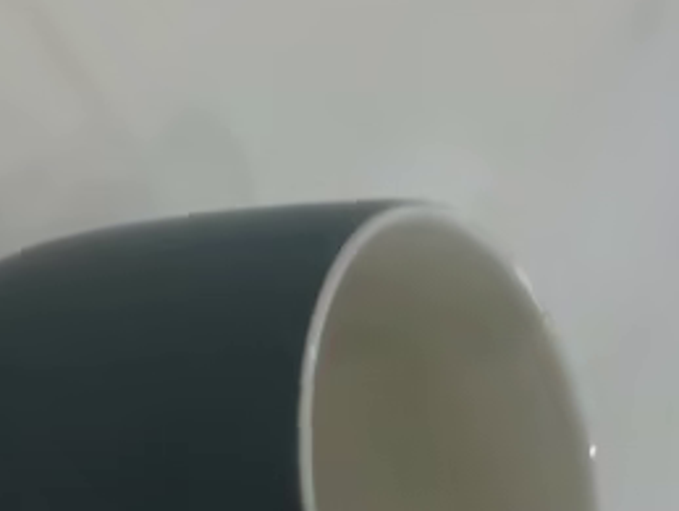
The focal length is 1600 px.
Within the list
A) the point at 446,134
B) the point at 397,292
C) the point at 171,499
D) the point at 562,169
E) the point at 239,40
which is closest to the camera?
the point at 171,499

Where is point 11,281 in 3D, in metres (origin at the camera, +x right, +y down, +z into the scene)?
(-0.046, 0.004, 0.229)

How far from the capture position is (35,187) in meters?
0.296

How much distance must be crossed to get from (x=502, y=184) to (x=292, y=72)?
9.7cm

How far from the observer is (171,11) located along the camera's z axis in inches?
13.48

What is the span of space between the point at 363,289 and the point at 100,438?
0.176ft

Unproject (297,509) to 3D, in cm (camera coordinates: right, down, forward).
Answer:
(-0.5, 3.0, 18.8)

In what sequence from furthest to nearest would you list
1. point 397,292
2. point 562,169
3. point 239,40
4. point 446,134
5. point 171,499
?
point 562,169, point 446,134, point 239,40, point 397,292, point 171,499

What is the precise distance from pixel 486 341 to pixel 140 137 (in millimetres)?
102

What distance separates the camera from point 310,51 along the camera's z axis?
383 mm

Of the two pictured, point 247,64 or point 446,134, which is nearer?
point 247,64

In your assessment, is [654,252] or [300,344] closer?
[300,344]

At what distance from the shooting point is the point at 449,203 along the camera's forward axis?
422 millimetres

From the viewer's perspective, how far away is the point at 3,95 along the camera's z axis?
29.4 centimetres

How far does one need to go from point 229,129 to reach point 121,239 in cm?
12.4

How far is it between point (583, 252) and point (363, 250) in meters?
0.277

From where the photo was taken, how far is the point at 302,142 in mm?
372

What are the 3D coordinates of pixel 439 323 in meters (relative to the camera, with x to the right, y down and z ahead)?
(0.015, 0.011, 0.249)

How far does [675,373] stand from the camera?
1.731 ft

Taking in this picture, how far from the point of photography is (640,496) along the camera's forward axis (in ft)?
1.594

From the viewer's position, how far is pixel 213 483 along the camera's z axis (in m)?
0.192

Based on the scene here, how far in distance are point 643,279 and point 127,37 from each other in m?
0.245

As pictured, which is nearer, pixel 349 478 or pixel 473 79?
pixel 349 478
